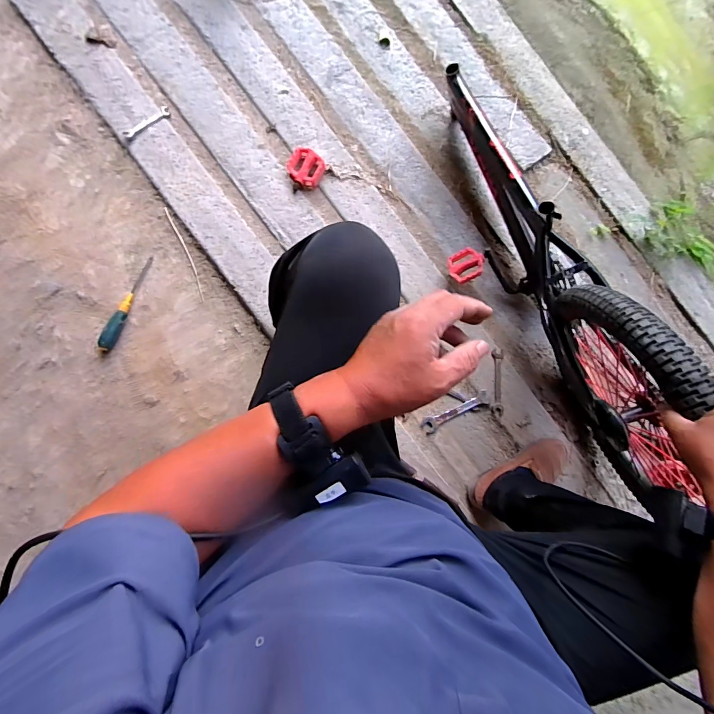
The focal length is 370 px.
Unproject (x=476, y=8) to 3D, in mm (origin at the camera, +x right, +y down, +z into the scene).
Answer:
(303, -880, 943)

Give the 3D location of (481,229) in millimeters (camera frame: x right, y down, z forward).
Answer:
(313, -320, 938)

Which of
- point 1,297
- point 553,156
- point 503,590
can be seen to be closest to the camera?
point 503,590

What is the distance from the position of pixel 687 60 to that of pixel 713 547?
1.470m

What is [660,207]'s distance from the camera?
994mm

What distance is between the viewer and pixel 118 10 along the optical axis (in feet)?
2.689

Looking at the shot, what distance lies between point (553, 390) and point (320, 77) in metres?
0.938

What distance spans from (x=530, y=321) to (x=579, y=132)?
0.526 metres

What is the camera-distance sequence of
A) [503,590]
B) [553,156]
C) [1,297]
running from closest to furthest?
[503,590]
[1,297]
[553,156]

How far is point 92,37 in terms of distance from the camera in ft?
2.648

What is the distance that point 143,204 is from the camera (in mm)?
828

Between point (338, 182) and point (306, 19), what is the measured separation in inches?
15.79

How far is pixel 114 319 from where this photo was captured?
808mm

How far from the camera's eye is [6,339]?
2.603 ft

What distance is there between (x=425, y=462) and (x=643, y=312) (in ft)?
1.699

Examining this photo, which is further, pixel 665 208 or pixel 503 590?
pixel 665 208

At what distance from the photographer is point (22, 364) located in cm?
80.0

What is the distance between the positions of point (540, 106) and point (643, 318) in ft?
2.424

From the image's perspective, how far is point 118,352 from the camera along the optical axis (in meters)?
0.822

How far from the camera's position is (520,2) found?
3.168 feet

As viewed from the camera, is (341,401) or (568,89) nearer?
(341,401)

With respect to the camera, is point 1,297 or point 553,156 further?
point 553,156

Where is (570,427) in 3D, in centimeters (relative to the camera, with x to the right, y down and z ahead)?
(52.5, 17.4, 91.8)
